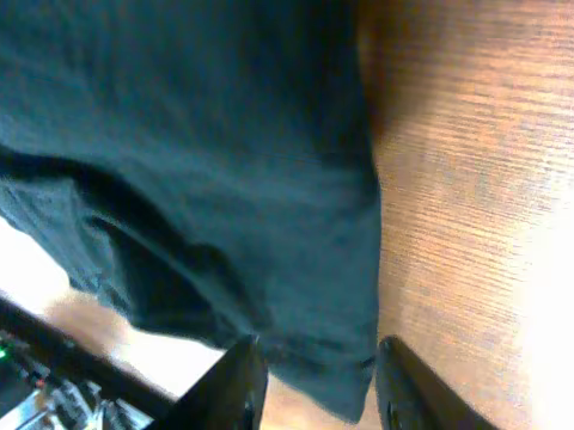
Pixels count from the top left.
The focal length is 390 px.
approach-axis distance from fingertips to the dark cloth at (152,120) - 5 centimeters
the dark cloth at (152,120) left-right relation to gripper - left
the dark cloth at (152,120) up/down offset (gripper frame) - up by 5 centimeters
